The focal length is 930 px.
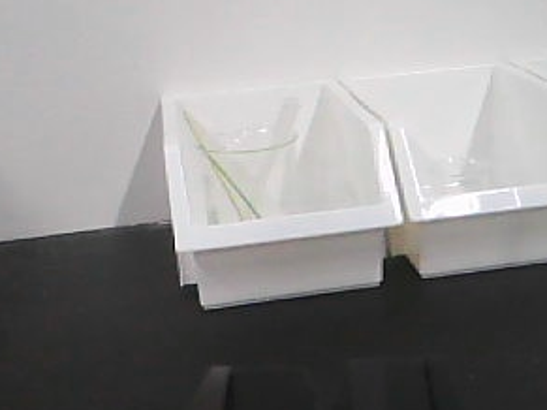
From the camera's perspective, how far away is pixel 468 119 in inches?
33.07

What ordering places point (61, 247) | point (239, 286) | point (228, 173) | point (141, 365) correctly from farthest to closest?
point (61, 247), point (228, 173), point (239, 286), point (141, 365)

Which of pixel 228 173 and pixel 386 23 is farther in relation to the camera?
pixel 386 23

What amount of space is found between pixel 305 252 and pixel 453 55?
299 millimetres

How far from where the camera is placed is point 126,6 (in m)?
0.78

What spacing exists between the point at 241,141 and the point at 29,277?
21.3 centimetres

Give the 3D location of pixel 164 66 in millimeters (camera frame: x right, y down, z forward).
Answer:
(-93, -119, 800)

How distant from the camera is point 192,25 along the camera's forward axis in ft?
2.60

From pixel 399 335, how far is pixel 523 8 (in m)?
0.39

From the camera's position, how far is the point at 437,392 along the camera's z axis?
0.10 m

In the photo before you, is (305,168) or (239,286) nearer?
(239,286)

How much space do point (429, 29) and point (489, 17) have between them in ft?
0.19

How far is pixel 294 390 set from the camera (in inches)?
4.25

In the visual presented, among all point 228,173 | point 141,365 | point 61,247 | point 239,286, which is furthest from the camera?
point 61,247

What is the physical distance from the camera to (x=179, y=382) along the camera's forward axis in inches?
21.71

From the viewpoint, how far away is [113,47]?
2.590 ft

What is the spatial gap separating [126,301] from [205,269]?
78mm

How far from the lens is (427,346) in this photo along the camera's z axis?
56.1 centimetres

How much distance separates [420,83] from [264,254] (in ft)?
0.93

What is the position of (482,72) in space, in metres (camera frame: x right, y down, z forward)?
(0.190, -0.121, 0.832)

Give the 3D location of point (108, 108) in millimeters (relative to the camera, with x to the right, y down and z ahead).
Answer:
(-141, -83, 805)

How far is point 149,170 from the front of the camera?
0.83m
